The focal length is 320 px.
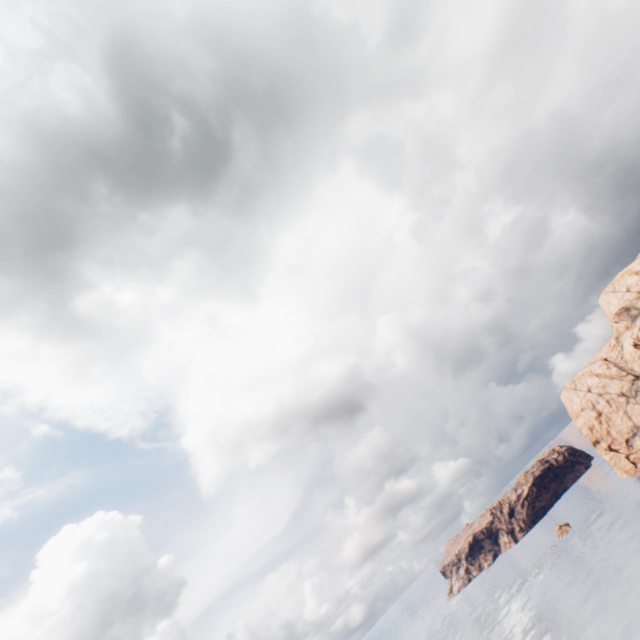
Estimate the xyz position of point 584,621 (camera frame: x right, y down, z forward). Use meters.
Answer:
(50.73, 57.83, 61.38)

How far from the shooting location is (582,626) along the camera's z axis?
60.7m

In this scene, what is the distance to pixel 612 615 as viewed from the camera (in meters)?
56.4

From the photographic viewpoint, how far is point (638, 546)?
66188 mm

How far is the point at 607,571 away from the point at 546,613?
18616 mm

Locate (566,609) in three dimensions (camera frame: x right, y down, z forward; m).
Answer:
(53.58, 62.93, 69.56)

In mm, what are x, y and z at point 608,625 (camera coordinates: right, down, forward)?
(49811, 52746, 55250)

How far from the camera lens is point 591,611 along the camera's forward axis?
62031 millimetres

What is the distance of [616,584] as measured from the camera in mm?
62281

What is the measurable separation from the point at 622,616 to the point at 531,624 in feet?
105

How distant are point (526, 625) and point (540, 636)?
1081 centimetres

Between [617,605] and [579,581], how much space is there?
20634mm

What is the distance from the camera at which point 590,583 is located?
7000 cm

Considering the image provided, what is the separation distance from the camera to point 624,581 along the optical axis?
2403 inches

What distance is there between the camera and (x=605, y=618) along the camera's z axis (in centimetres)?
5722

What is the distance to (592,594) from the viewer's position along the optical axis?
2603 inches
